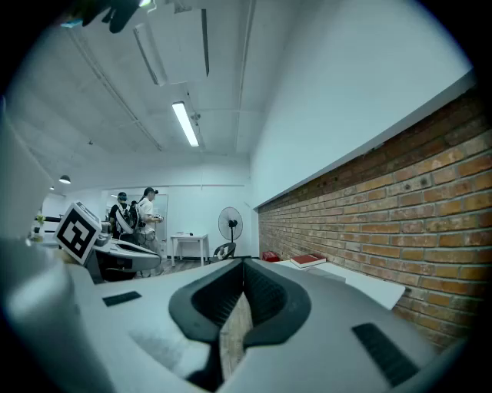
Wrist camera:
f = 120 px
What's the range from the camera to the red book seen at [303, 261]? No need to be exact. 29 in.
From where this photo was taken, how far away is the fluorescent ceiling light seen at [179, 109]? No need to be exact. 58 in.
